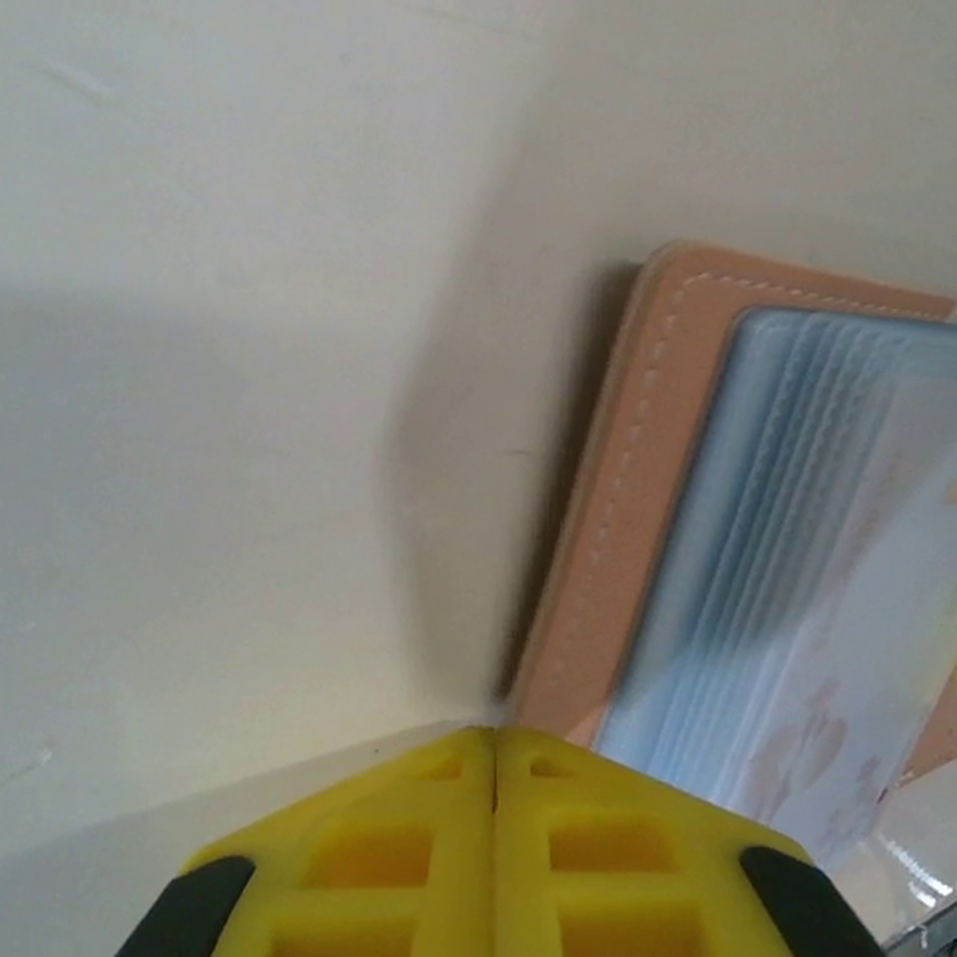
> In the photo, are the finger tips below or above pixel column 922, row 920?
above
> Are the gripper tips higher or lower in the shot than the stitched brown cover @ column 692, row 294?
lower
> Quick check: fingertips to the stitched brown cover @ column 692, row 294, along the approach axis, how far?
around 0.9 centimetres
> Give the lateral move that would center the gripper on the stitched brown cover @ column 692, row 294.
1.9 centimetres right
